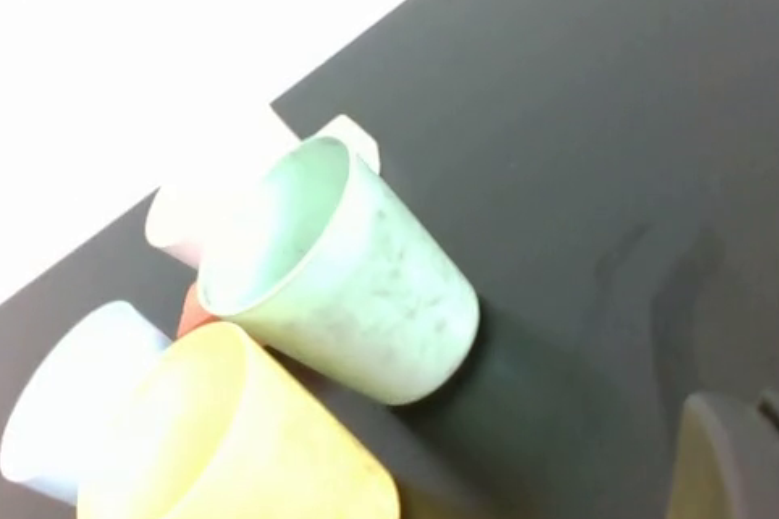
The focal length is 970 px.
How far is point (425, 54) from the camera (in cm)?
54.1
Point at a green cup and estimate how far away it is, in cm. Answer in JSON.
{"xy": [348, 272], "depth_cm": 32.2}
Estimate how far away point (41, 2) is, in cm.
64.1
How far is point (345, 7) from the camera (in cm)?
63.7
